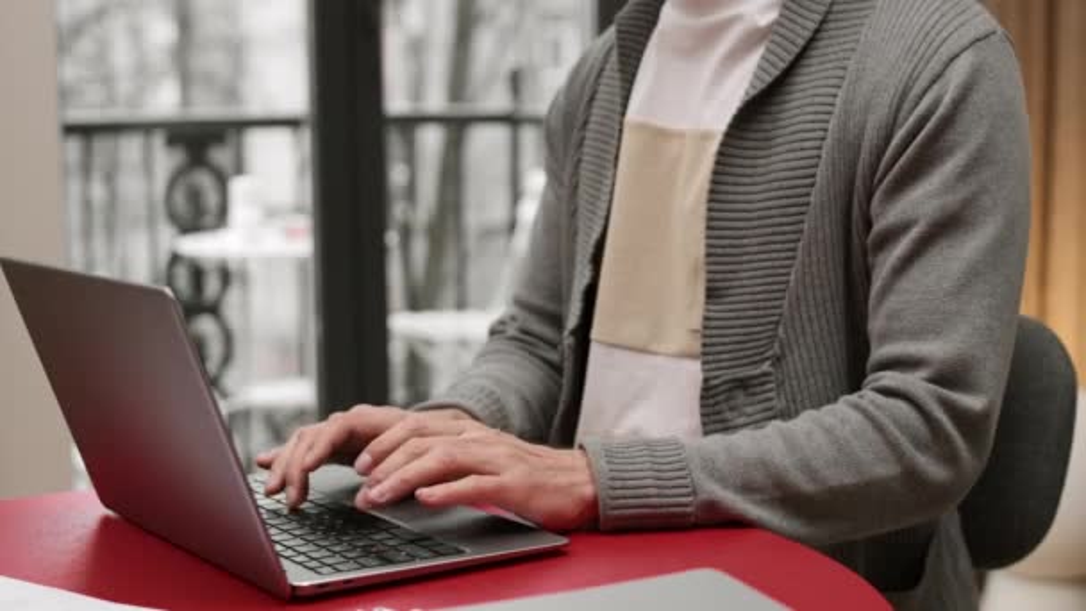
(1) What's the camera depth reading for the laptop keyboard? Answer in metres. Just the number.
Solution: 1.76
